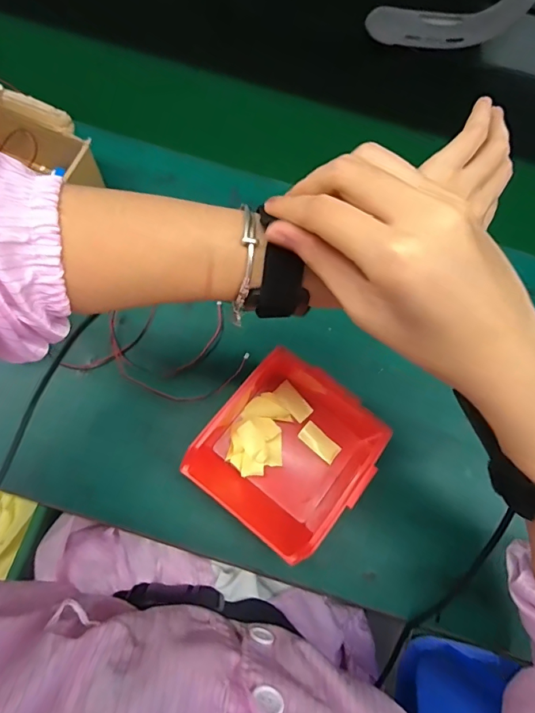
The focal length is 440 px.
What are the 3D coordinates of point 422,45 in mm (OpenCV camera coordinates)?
(205, -411, 575)

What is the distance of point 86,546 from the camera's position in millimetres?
480

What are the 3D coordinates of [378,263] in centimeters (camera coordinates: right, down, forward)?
(4.2, -3.6, 16.8)

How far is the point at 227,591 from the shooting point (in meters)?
0.435

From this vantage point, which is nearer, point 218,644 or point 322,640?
point 218,644

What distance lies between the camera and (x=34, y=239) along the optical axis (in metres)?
0.191

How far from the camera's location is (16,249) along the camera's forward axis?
0.616ft

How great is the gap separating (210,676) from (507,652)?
0.272m

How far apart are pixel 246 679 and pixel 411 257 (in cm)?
26.6

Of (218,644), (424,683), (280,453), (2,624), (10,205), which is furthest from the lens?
(424,683)

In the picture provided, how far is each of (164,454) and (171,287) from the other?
246 mm

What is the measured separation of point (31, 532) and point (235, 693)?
382 mm

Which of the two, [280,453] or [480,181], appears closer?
[480,181]

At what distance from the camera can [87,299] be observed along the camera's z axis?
21.5 centimetres

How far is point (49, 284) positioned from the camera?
0.201m

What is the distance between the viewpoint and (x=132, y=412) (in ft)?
1.413

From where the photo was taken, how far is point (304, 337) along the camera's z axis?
0.450 m

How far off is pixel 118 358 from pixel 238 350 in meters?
0.116

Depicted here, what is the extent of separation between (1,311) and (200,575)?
34.8 cm

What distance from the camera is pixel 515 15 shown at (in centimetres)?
55.7

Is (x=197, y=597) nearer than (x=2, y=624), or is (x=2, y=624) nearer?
(x=2, y=624)

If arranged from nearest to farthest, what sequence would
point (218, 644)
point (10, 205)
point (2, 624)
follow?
1. point (10, 205)
2. point (2, 624)
3. point (218, 644)

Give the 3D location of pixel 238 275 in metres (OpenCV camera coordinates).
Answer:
(-0.015, -0.042, 0.228)
